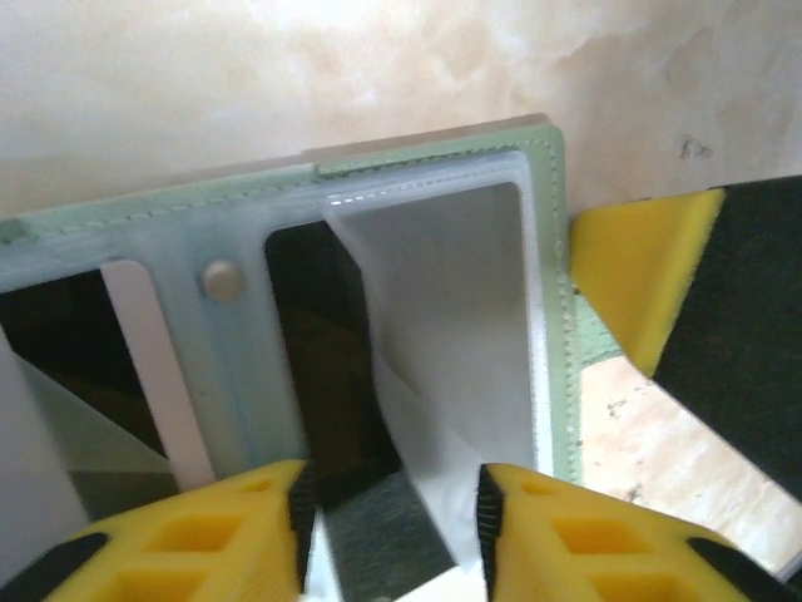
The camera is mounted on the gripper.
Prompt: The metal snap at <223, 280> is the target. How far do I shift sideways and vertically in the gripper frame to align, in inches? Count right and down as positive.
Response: [-1.1, -1.6]

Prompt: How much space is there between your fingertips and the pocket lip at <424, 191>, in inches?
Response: 2.2

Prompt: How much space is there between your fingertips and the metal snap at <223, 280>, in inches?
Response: 1.9

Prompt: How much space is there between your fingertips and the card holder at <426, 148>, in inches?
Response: 2.6

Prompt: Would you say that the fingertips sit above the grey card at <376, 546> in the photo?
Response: yes

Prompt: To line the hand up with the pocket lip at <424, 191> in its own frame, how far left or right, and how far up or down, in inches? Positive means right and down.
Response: [0.2, -2.0]

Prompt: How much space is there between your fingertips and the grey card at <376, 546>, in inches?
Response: 1.0

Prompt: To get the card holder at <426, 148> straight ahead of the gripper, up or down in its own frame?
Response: up

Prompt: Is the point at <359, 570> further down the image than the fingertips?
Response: yes

